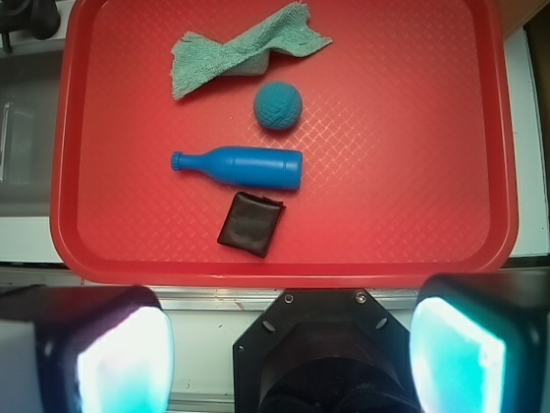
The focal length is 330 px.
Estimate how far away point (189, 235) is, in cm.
29.0
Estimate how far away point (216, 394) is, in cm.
27.6
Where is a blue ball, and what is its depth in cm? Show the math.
Location: (276, 106)
Edge pixels: (254, 106), (302, 106)
Size in pixels = 302 − 254 = 48 px
Actual size ≈ 3.9 cm
Depth = focal length × actual size / size in pixels = 330 × 3.9 / 48 = 26.8 cm
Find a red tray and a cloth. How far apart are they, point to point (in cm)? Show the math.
Red tray: at (490, 96), depth ≈ 28.4 cm
Cloth: at (239, 56), depth ≈ 27.6 cm
Gap across the image ≈ 22.9 cm
Depth gap = 28.4 − 27.6 = 0.8 cm
Total distance = √(gap across the image² + depth gap²) = √(22.9² + 0.8²) = 22.9 cm
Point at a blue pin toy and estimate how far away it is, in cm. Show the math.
Location: (241, 166)
Edge pixels: (172, 160), (301, 171)
Size in pixels = √((301 − 172)² + (171 − 160)²) = 129 px
Actual size ≈ 10.9 cm
Depth = focal length × actual size / size in pixels = 330 × 10.9 / 129 = 27.9 cm
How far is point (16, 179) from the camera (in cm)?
31.7
